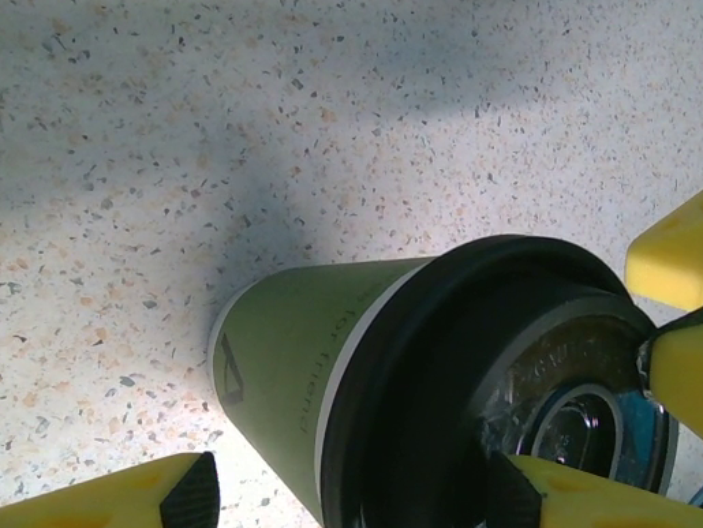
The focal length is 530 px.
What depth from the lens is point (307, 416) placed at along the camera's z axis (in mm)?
102

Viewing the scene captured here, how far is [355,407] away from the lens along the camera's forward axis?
89mm

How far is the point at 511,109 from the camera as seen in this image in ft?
0.895

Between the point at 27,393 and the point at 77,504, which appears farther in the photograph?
the point at 27,393

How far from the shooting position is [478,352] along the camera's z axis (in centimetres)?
8.8

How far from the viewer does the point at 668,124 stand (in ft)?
1.192

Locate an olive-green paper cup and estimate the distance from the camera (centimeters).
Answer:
(296, 370), 11.3 centimeters

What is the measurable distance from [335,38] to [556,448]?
0.565 feet

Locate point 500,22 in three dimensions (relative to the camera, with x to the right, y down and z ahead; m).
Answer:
(0.073, -0.118, 0.265)

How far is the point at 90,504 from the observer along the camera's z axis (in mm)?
69

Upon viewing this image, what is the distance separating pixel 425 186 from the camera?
0.242 meters

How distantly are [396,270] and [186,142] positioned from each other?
0.101 meters

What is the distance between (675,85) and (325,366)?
374 mm

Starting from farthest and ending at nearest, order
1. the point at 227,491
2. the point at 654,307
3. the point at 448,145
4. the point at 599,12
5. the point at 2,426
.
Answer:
1. the point at 654,307
2. the point at 599,12
3. the point at 448,145
4. the point at 227,491
5. the point at 2,426

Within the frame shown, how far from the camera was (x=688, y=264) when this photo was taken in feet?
0.485

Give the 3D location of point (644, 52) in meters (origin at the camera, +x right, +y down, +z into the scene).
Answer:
(0.187, -0.134, 0.343)

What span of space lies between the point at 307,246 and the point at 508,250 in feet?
0.383

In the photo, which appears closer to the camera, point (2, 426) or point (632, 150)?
point (2, 426)
